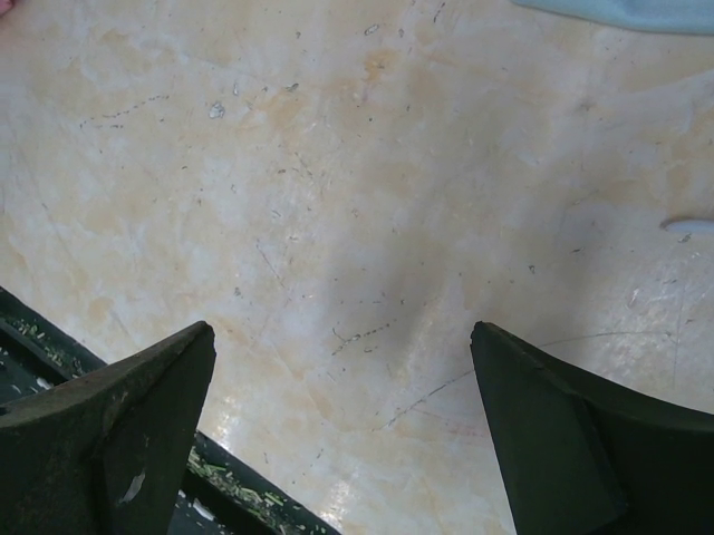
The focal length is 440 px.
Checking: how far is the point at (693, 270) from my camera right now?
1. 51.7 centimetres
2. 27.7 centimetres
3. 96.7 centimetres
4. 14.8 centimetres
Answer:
4
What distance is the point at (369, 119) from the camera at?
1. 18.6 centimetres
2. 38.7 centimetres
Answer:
1
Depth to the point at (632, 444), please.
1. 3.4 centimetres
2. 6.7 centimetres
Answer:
2
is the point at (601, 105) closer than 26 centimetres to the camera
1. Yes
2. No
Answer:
1
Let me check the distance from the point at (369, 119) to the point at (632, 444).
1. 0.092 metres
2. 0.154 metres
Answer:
2
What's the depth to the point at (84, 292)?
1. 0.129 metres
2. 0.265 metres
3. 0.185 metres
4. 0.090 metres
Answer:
2
